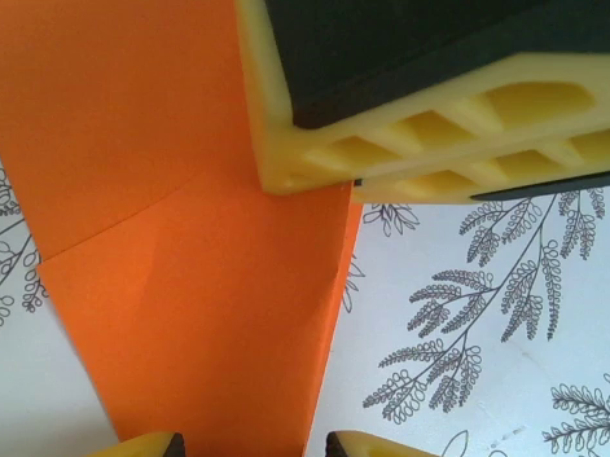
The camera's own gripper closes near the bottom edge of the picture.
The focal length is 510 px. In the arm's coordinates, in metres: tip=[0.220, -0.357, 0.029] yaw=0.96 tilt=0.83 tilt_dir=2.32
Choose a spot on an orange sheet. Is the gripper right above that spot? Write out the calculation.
Orange sheet: at (194, 284)
Spot straight below the gripper: (246, 453)
Gap right in the image ≈ -0.011 m
Gap up in the image ≈ 0.035 m
Image right, in the arm's axes = (cos(yaw), sin(yaw)) = (cos(0.96), sin(0.96)) = (0.574, 0.819)
Image up, in the arm's axes = (-sin(yaw), cos(yaw)) = (-0.819, 0.574)
Move = gap right × image right + gap up × image up = -0.011 × (0.574, 0.819) + 0.035 × (-0.819, 0.574) = (-0.035, 0.011) m
New position = tip + move = (0.220, -0.357) + (-0.035, 0.011) = (0.185, -0.346) m
Distance to move = √((-0.035)² + 0.011²) = 0.037 m
Lined up (within 0.02 m)? 0.037 ≥ 0.02, so no
